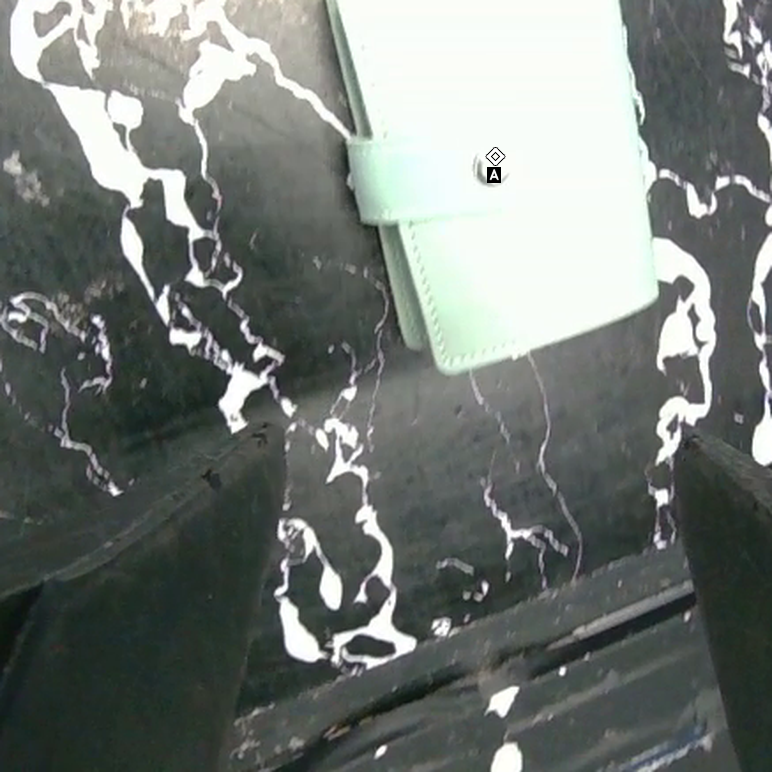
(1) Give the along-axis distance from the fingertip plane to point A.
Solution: 8.2 cm
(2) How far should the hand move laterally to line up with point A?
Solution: 0.4 cm right
